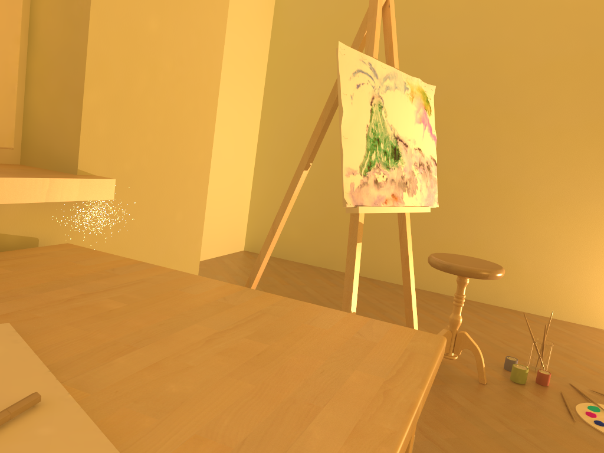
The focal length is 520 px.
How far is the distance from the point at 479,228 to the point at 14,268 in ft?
12.2

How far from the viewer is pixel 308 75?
4432 mm

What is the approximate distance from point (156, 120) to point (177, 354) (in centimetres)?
76

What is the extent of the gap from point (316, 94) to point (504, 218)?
182cm

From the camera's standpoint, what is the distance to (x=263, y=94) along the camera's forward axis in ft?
15.1

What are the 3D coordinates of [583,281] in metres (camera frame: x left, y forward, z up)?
(-2.03, 3.77, -0.40)

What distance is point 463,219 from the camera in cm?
405

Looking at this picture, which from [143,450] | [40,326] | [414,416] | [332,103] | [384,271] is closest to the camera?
[143,450]

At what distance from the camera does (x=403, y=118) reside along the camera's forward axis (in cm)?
277

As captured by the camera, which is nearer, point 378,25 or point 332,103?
point 378,25

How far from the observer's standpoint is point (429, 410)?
6.86ft

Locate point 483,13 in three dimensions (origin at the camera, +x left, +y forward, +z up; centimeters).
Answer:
(-135, 388, 158)

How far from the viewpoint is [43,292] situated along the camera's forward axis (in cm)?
66

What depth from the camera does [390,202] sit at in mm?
2616

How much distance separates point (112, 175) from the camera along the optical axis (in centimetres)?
106

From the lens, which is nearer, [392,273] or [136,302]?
[136,302]

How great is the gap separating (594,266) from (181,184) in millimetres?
3443

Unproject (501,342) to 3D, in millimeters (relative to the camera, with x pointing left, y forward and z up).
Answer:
(-1184, 3102, -691)

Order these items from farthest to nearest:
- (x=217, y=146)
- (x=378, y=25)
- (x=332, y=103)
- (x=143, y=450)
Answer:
(x=217, y=146) > (x=332, y=103) > (x=378, y=25) > (x=143, y=450)

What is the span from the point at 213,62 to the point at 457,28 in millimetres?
3180

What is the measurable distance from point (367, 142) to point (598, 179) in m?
2.17

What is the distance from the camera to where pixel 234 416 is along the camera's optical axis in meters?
0.42
